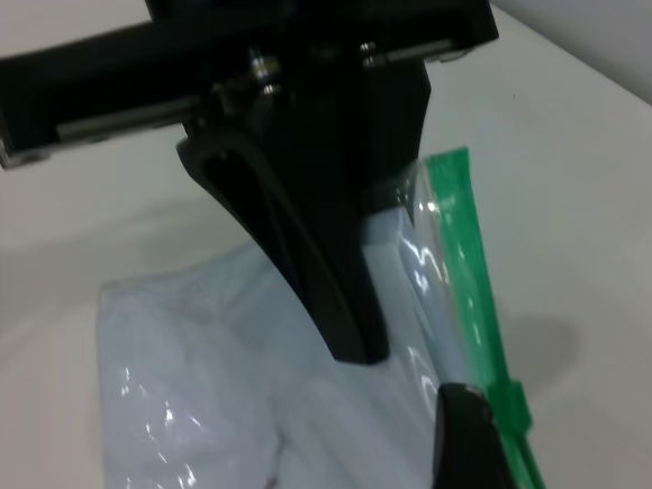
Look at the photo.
Of the spot at column 551, row 14 and the spot at column 90, row 426, the more remote from the camera is the spot at column 551, row 14.
The spot at column 195, row 231 is at a depth of 16.7 inches.
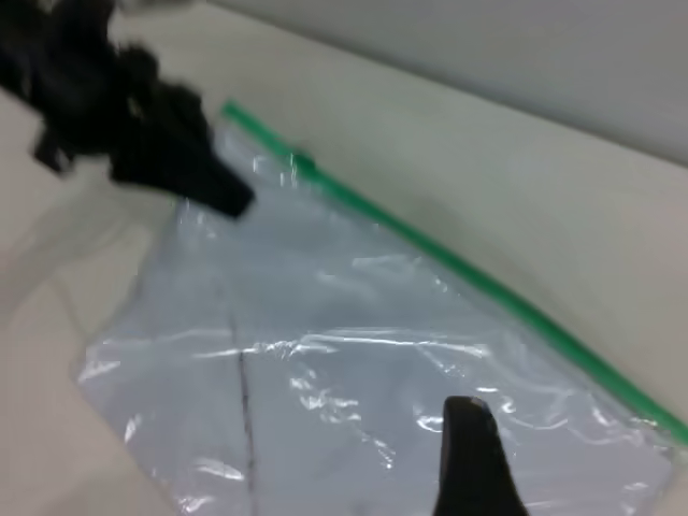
Of the spot at column 535, row 429 and the spot at column 547, row 55, the more remote from the camera is the spot at column 547, row 55.
The zipper at column 474, row 280 is at a depth of 16.4 inches.
